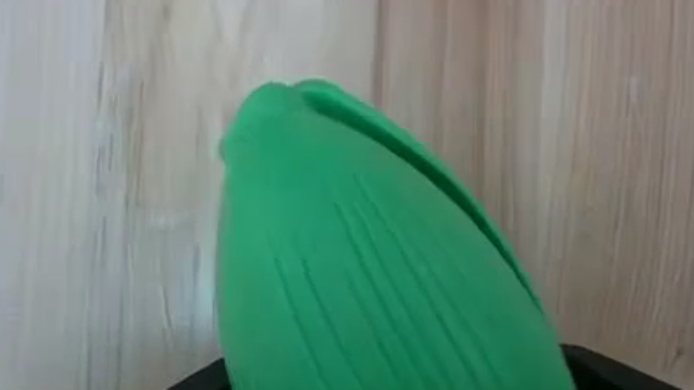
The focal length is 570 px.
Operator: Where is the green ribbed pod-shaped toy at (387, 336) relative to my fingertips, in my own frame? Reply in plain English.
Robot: Roughly 0.005 m to the left, 0.023 m up and 0.033 m back.
